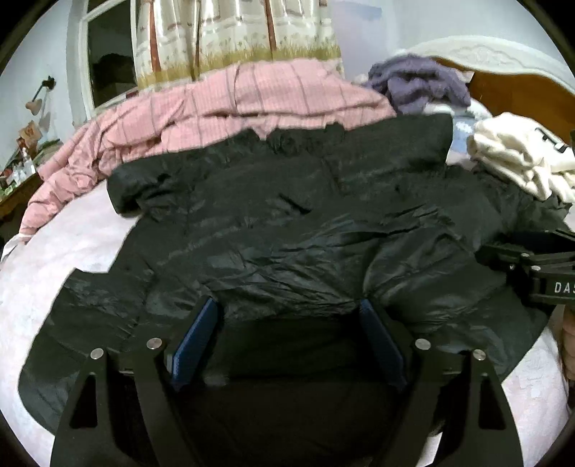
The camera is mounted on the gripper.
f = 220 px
Query: Which of the point at [277, 54] and the point at [119, 260] is at the front, depth-wise?
Result: the point at [119, 260]
Query: How much larger is the depth of the point at [329, 138] than that of the point at [156, 369]? Use cm. No need to be exact. Don't use digits.
Result: thirty centimetres
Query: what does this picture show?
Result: it shows a gripper with blue fingertips at a wrinkled black garment or cloth laid out on a white surface, with other fabrics behind it.
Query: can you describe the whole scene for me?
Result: a large black piece of clothing or fabric is spread out over a white surface, with a gripper's blue-tipped fingers in front of it. behind it there's a bunched pink cloth, a dark purple bundle and some folded cream fabric. dark brown wood shows in the background.
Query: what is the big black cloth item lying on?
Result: it's lying on a white surface that looks like a bed sheet.
Query: If I'm looking through this camera, how far away is the pink quilt near [222, 107]? Use cm. No need to be exact. Don't use digits.
Result: fifty centimetres
Query: The point at [429, 163] is how far from the pink quilt near [222, 107]? Use cm. No need to be exact. Don't use digits.
Result: fifty-two centimetres
